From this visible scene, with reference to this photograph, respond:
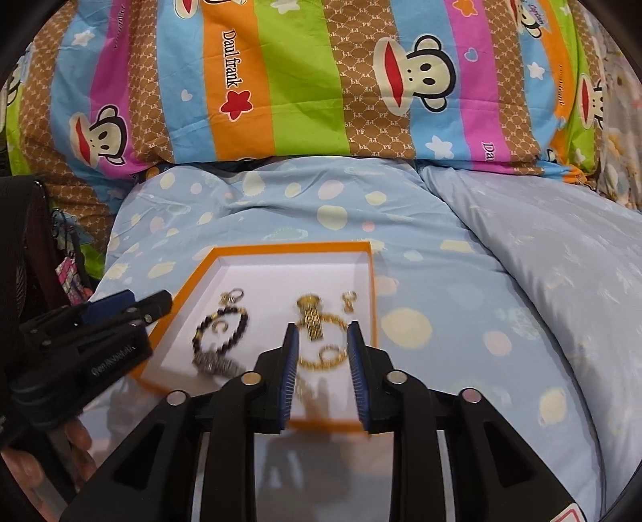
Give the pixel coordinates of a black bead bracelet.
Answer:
(237, 325)

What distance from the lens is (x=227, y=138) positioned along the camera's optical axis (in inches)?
17.27

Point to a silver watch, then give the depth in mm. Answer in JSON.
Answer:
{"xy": [213, 363], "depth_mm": 185}

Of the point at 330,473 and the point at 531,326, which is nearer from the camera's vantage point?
the point at 330,473

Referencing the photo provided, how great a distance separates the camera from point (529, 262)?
0.216 metres

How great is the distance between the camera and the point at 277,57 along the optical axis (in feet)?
1.170

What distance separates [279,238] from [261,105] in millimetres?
294

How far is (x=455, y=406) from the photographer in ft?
0.205

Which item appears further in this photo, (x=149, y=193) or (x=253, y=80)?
(x=149, y=193)

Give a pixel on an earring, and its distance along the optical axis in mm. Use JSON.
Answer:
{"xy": [350, 300], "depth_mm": 251}

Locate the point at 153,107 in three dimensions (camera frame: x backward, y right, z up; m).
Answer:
(-0.387, -0.395, 0.381)

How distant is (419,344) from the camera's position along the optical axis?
0.198m

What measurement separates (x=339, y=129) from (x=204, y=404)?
20.39 inches

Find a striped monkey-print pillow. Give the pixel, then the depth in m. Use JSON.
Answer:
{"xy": [321, 80], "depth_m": 0.383}

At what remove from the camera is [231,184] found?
0.497 m

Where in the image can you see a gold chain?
(325, 359)

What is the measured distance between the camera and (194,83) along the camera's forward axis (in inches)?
14.58

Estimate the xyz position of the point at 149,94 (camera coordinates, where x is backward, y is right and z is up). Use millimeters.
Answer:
(-366, -405, 413)

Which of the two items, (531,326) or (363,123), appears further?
(363,123)

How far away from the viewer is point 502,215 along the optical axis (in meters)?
0.300

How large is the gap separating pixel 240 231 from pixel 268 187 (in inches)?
5.51

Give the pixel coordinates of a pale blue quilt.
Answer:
(562, 261)

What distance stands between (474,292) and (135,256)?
57.0 cm
